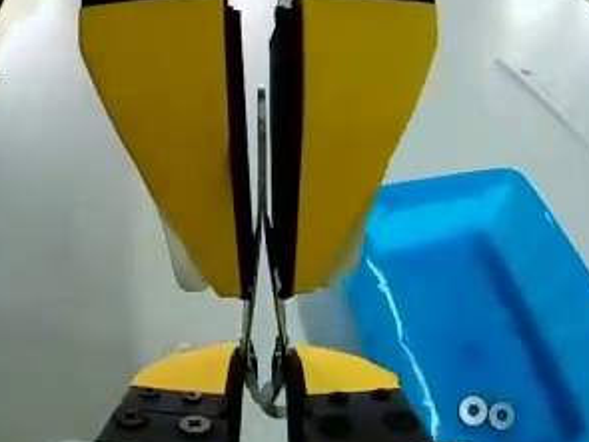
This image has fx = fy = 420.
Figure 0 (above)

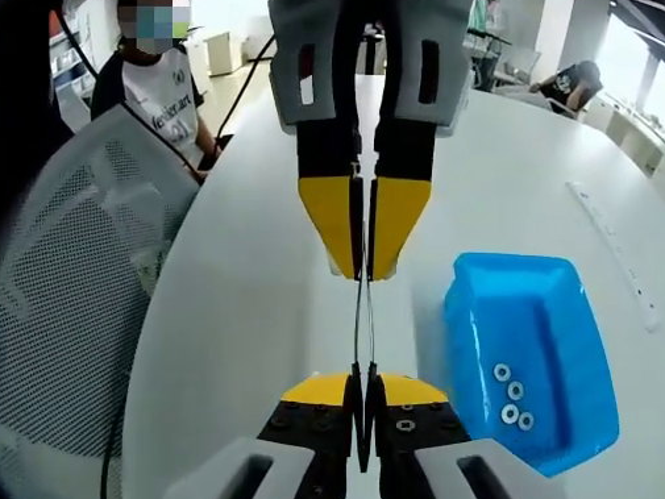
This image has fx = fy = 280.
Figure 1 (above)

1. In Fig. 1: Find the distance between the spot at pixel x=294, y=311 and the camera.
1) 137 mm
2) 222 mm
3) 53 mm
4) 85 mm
2) 222 mm
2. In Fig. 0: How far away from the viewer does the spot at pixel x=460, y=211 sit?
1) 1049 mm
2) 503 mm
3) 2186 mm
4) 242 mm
4) 242 mm
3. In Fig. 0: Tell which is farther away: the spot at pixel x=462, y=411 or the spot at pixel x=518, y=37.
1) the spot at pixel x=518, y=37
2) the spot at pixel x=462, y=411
1) the spot at pixel x=518, y=37
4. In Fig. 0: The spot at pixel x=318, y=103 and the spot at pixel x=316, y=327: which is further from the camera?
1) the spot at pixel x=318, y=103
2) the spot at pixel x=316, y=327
2) the spot at pixel x=316, y=327
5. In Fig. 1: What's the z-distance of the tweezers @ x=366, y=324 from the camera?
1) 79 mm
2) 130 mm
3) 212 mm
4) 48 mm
3) 212 mm
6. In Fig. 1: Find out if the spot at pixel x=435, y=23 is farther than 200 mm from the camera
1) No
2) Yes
1) No
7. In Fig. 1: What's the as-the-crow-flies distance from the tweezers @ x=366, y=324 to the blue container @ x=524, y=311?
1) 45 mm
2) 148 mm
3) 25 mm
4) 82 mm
2) 148 mm
